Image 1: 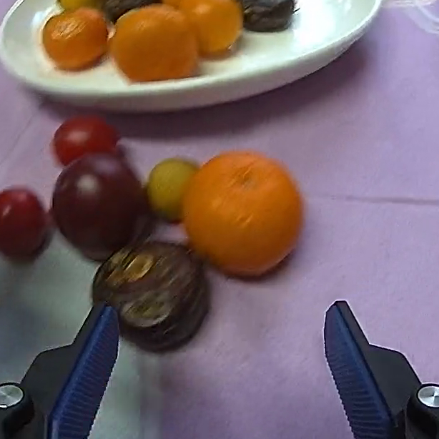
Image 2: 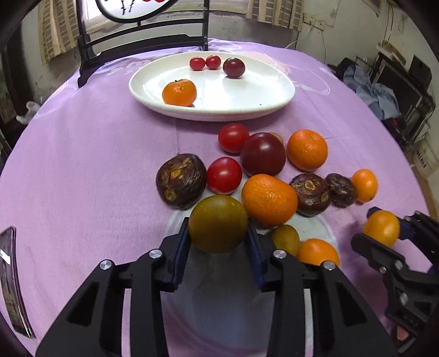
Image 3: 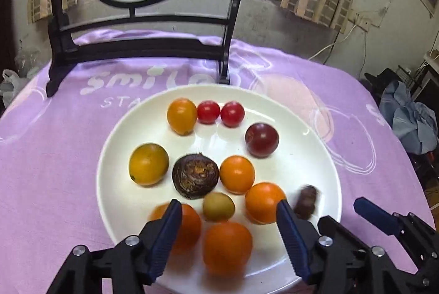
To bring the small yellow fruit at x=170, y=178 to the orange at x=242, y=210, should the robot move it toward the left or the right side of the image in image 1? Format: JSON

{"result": "right"}

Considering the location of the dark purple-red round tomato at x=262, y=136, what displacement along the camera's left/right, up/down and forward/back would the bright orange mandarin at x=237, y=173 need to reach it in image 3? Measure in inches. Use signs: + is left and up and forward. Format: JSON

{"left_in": -1.1, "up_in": 1.4, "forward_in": 1.3}

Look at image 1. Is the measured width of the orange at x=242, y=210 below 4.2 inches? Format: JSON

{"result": true}

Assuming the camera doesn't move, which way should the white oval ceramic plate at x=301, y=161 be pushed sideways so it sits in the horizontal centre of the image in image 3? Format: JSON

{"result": "left"}

